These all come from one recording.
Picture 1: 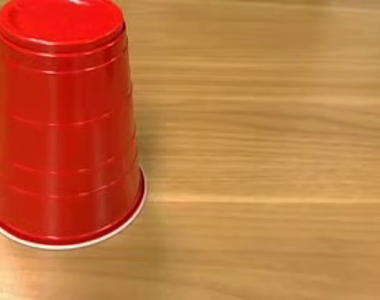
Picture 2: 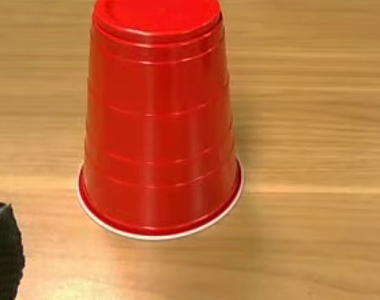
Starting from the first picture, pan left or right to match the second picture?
left
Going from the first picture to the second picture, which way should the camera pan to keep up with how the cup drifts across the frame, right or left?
right
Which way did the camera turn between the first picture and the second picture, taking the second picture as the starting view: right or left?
right
